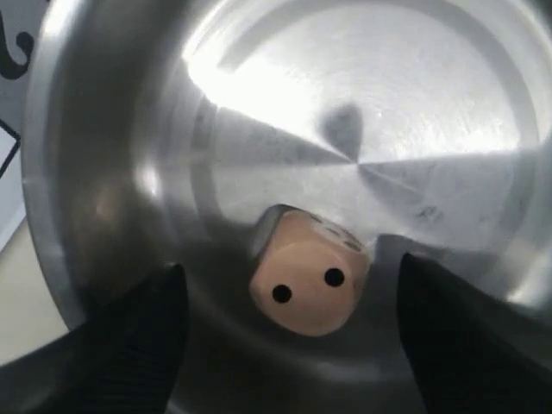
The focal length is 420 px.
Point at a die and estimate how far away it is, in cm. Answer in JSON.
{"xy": [309, 278], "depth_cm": 11.9}
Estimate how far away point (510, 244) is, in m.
0.144
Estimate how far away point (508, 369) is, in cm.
6.4
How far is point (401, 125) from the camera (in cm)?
14.2
